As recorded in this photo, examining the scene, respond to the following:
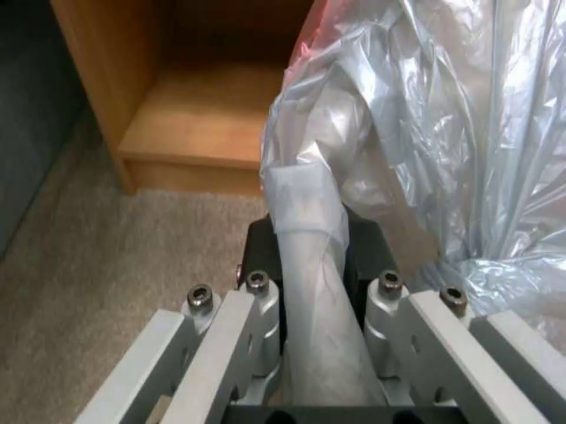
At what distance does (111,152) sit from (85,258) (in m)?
0.114

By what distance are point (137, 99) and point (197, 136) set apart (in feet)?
0.376

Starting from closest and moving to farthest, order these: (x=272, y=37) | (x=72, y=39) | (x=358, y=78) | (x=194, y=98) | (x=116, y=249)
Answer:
(x=358, y=78) → (x=72, y=39) → (x=116, y=249) → (x=194, y=98) → (x=272, y=37)

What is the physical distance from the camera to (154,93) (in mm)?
466

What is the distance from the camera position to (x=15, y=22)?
0.379m

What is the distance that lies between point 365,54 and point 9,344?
432mm

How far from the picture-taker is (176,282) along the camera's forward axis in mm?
372

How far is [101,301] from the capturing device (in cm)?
35.4

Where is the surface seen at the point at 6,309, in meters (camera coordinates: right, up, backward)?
(-0.334, -0.088, -0.343)

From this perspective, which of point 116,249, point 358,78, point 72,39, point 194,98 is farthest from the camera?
point 194,98

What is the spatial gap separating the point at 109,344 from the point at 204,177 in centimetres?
19.8

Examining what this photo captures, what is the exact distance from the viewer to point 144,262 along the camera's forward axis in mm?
384

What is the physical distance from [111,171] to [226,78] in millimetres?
219

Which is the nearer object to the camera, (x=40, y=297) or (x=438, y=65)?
(x=438, y=65)

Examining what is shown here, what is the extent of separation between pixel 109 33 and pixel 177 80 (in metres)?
0.128

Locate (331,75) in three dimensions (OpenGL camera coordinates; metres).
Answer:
(0.023, 0.049, -0.135)

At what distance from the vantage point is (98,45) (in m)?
0.348

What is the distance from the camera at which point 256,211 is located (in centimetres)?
42.8

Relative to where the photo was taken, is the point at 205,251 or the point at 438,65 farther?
the point at 205,251

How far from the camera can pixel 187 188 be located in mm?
436

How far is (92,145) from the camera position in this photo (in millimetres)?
480

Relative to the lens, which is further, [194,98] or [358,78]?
[194,98]

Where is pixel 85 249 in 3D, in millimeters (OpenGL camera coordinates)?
(-270, -38, -389)
